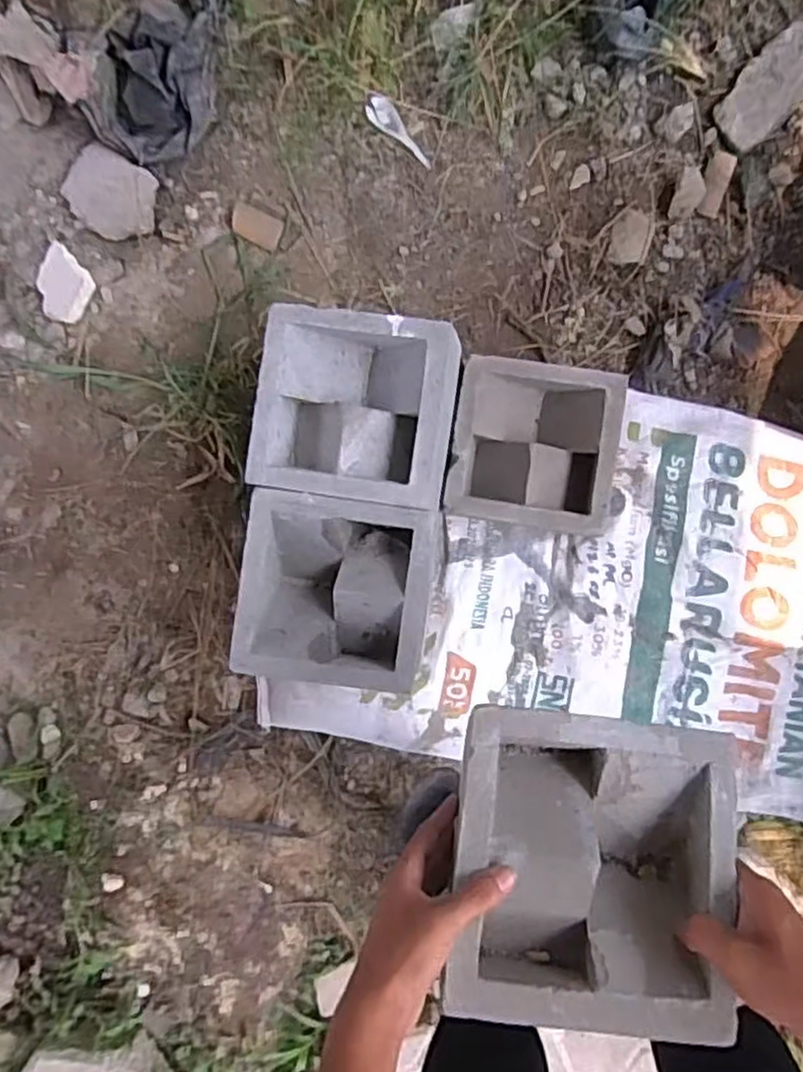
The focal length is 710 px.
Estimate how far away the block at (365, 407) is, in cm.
80.0
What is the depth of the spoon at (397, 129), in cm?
95.1
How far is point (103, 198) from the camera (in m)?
0.932
